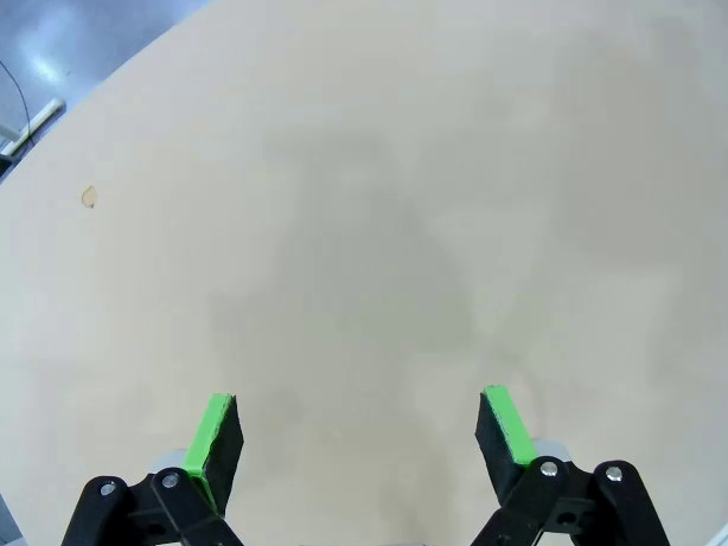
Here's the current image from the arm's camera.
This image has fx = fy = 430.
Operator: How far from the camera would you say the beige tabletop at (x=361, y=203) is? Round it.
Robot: 27 centimetres, roughly.
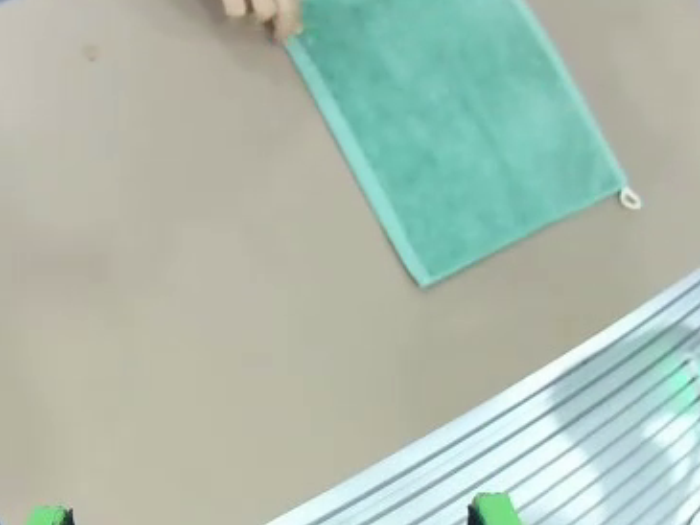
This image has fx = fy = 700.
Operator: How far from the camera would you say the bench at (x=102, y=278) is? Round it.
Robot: 61 centimetres, roughly.
